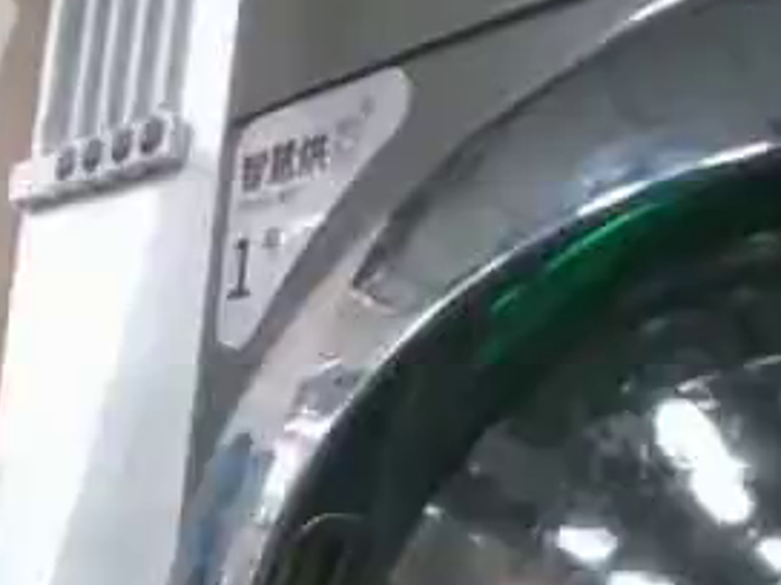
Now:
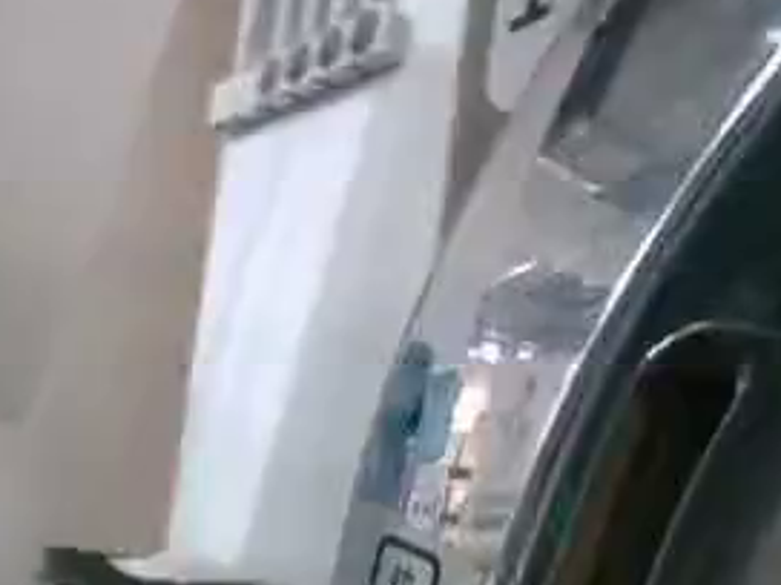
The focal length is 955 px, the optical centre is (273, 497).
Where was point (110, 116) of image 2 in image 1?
out of view
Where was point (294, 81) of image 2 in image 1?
[88, 170]
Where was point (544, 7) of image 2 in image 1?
[238, 276]
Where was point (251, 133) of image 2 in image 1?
[48, 210]
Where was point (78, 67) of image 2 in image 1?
out of view
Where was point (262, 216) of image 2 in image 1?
[62, 288]
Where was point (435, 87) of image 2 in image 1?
[214, 185]
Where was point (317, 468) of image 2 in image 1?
[117, 521]
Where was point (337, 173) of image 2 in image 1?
[130, 254]
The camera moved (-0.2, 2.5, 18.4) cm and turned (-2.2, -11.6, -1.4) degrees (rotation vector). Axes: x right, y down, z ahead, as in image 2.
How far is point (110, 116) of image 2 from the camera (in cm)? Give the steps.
In image 1: out of view, so can't triangulate
Estimated depth ~ 145.1 cm
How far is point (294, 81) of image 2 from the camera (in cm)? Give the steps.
In image 1: (88, 170)
Lens distortion: small
Corrected for the turn = (88, 170) rotated by (2.2, 11.6, 1.4) degrees = (291, 132)
Disparity in y = 132 - 81 = 51 px
Pixels from centre = 132 - 497 = -365 px
Depth = (focal length * move down - pixels from centre * move ahead) / disparity = (955 * 2.5 - (-365) * 18.4) / 51 = (2387.5 - (-6716)) / 51 = 9103.5 / 51 = 178.5 cm
